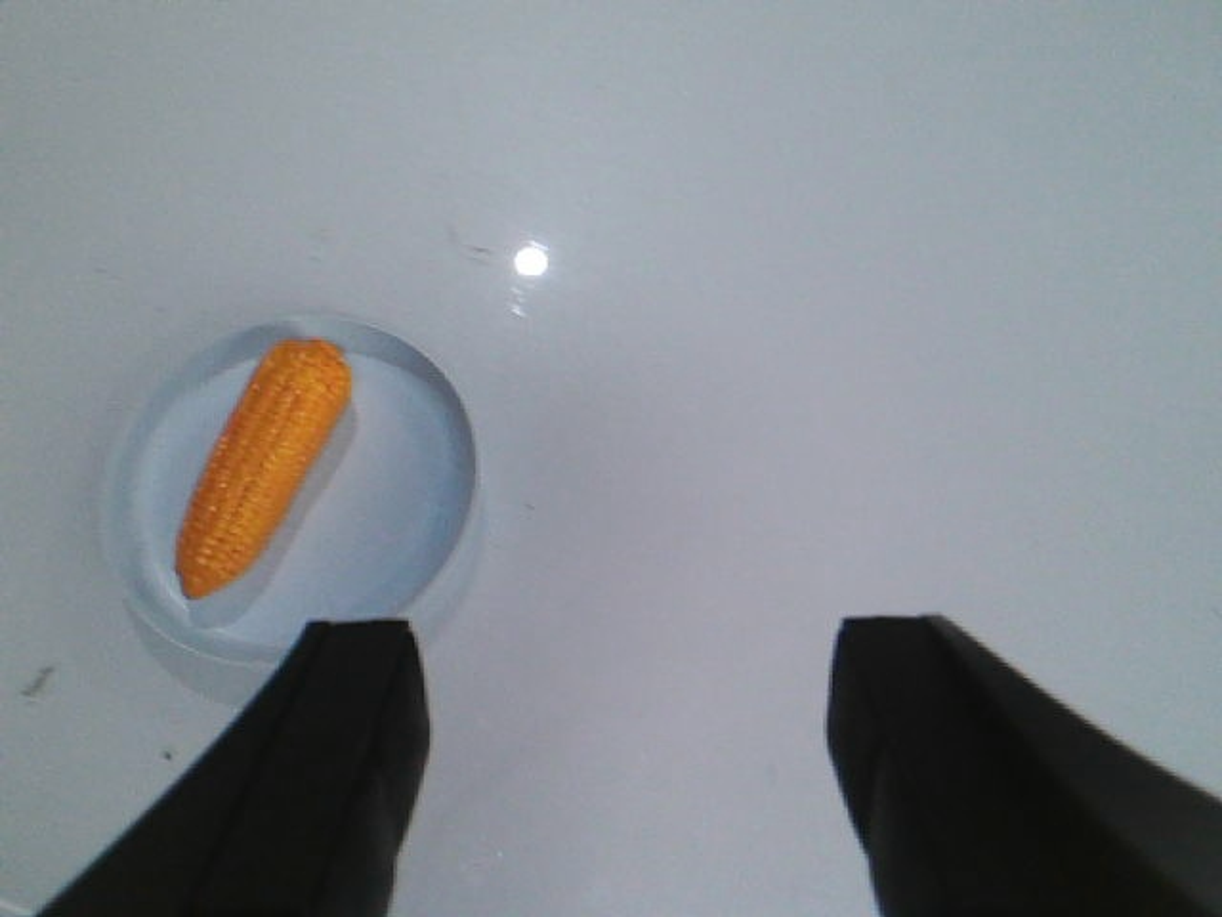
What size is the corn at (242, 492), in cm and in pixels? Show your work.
Physical size ~ 13.9 cm
Edge pixels: (187, 594), (325, 341)
Size in the image = sqrt((325 - 187)**2 + (594 - 341)**2) = 288 px
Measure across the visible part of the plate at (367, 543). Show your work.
Physical size ~ 18.5 cm
Edge pixels: (101, 523), (473, 454)
Size in the image = sqrt((473 - 101)**2 + (523 - 454)**2) = 378 px
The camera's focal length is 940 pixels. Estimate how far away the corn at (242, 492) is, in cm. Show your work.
Distance = focal length * physical size / size in the image = 940 * 13.9 / 288 = 45.4 cm
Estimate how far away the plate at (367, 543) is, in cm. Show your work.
Distance = focal length * physical size / size in the image = 940 * 18.5 / 378 = 46.0 cm
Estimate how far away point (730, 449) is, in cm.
50.9
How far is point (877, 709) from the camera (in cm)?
9.6
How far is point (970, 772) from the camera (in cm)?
8.7
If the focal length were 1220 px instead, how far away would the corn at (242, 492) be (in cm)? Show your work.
Distance = focal length * physical size / size in the image = 1220 * 13.9 / 288 = 58.9 cm
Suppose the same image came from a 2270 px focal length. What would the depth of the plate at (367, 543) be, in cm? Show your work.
Distance = focal length * physical size / size in the image = 2270 * 18.5 / 378 = 111.1 cm
